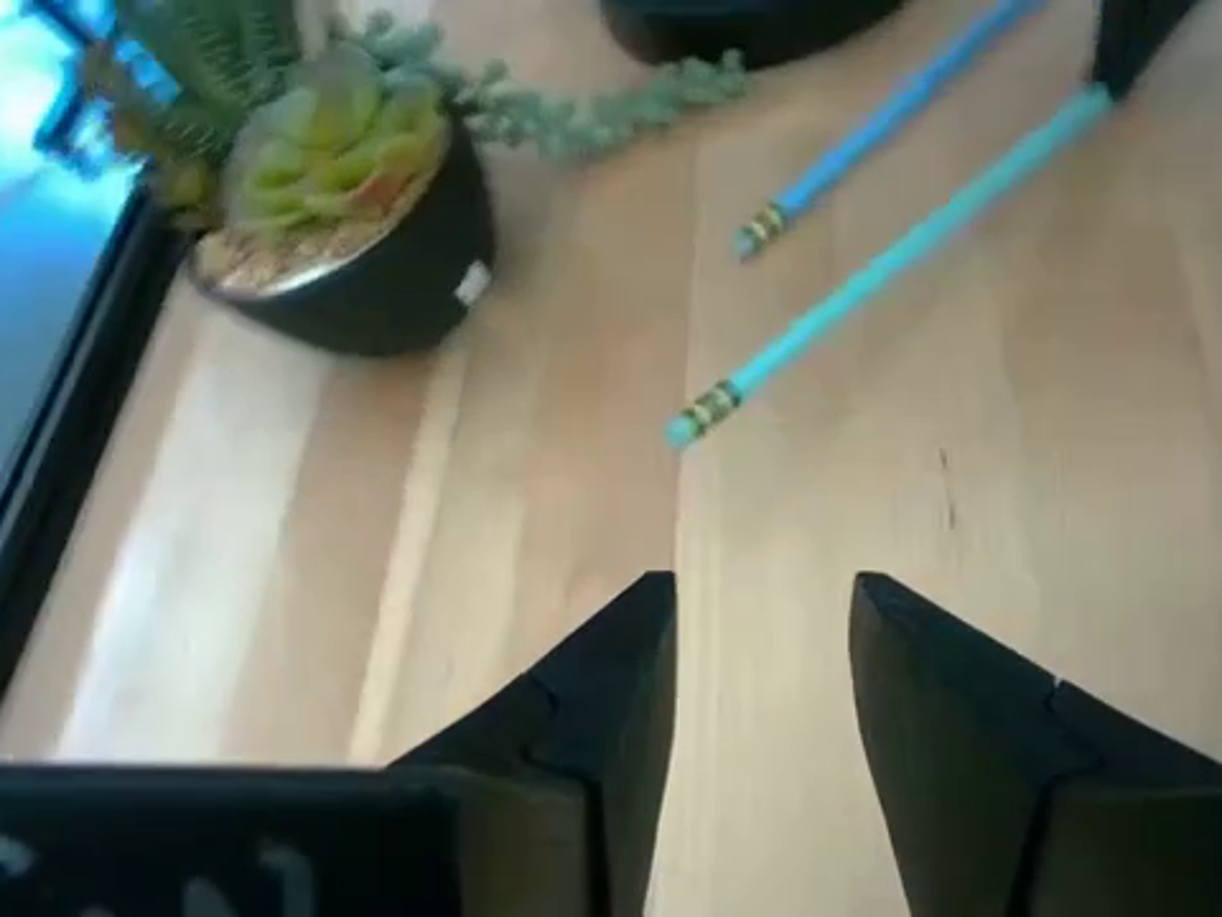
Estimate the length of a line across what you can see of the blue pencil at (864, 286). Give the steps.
Real span ≈ 17.5 cm
Endpoints: (669, 443), (1108, 91)
Span in pixels = √((1108 − 669)² + (443 − 91)²) = 563 px
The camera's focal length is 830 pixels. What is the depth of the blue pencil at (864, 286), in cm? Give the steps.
Depth = focal length × real span ÷ span in pixels = 830 × 17.5 ÷ 563 = 25.8 cm
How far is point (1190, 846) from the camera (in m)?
0.04
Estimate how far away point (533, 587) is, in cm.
24.0
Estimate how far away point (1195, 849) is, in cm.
4.5
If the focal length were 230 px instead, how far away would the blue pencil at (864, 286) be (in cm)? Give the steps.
Depth = focal length × real span ÷ span in pixels = 230 × 17.5 ÷ 563 = 7.1 cm
